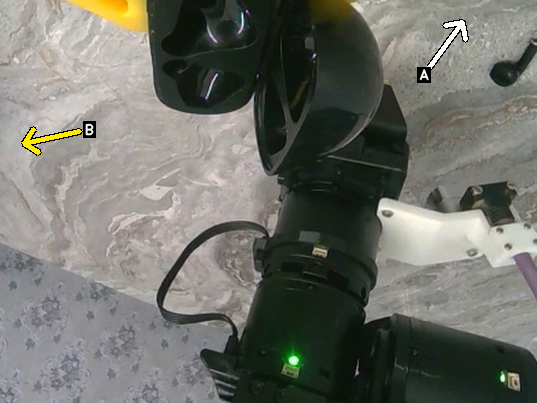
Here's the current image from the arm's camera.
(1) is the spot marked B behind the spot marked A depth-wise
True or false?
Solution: true
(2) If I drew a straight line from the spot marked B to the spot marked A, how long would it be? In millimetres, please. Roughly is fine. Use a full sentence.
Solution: A string stretched from the spot marked B to the spot marked A would measure 383 mm.
